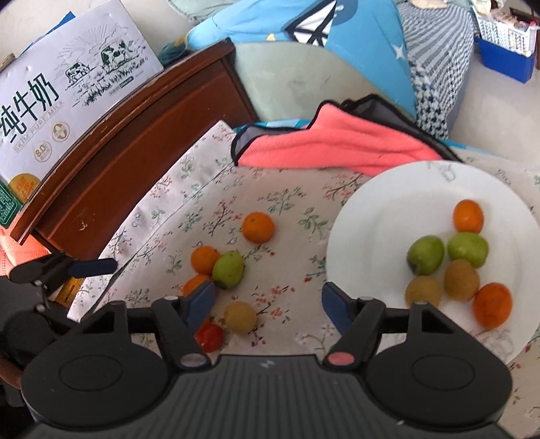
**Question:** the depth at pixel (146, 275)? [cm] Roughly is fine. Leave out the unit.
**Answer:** 30

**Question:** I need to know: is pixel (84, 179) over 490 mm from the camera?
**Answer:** no

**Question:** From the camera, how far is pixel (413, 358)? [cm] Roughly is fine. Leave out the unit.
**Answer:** 5

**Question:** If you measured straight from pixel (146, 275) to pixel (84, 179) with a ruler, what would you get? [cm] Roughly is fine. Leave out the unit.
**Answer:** 18

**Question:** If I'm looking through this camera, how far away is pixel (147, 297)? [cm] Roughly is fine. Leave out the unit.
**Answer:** 28

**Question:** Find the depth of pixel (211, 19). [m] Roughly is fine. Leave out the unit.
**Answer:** 0.35

